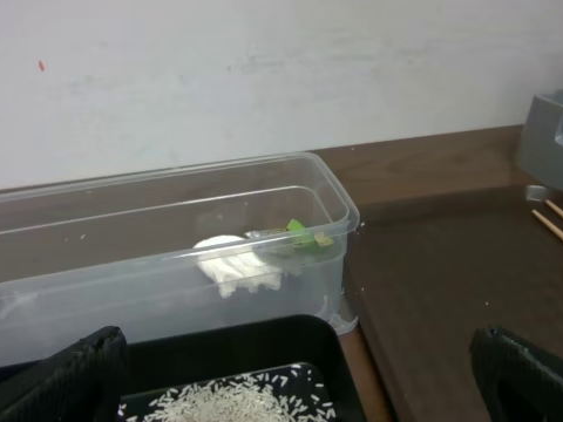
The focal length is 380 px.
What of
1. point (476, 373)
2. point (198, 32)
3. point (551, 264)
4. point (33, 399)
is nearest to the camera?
point (33, 399)

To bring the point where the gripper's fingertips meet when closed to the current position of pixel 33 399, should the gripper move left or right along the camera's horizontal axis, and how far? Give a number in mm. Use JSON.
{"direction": "left", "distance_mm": 47}

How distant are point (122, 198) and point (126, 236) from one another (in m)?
0.040

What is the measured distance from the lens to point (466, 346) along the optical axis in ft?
0.915

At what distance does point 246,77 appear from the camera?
1.811ft

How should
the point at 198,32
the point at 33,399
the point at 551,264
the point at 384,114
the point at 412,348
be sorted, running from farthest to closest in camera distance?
the point at 384,114 → the point at 198,32 → the point at 551,264 → the point at 412,348 → the point at 33,399

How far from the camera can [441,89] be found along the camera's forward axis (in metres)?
0.604

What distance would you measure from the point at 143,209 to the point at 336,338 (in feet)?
0.695

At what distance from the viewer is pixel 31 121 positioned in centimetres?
53.7

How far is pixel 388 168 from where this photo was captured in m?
0.548

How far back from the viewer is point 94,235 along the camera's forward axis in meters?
0.357

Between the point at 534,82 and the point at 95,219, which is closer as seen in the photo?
the point at 95,219

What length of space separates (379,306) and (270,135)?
355mm

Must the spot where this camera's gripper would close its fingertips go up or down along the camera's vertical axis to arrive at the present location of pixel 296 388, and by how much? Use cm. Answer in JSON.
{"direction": "down", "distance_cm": 8.9}

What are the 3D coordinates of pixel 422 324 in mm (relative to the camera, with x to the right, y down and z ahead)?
(114, 91, 301)

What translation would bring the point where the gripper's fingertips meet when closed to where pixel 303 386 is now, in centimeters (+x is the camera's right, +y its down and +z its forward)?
(1.2, 8.8, 16.8)

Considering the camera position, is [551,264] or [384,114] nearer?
[551,264]

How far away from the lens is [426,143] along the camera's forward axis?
2.015 ft

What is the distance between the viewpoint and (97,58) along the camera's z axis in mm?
512

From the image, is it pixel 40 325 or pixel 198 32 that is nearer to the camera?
pixel 40 325

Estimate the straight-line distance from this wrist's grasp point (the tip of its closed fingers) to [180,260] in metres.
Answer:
0.164

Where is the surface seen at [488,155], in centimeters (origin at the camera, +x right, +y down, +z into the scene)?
(31.4, -8.4, 56.1)

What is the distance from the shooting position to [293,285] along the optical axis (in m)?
0.280

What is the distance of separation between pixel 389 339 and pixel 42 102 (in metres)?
0.532

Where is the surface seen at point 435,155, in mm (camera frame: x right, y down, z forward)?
(236, -85, 573)

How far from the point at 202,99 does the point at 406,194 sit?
1.039 feet

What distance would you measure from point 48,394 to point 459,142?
0.651 m
